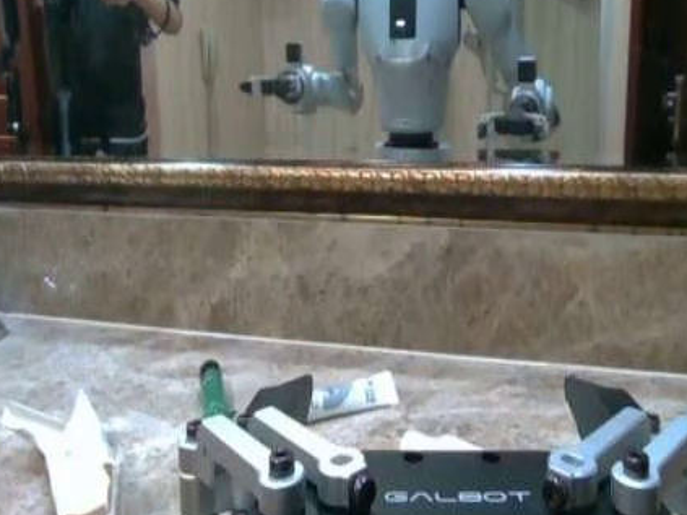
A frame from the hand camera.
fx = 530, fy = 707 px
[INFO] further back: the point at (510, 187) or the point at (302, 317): point at (302, 317)
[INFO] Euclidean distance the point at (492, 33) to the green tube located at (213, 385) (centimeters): 110.7
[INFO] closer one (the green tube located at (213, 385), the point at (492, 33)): green tube located at (213, 385)
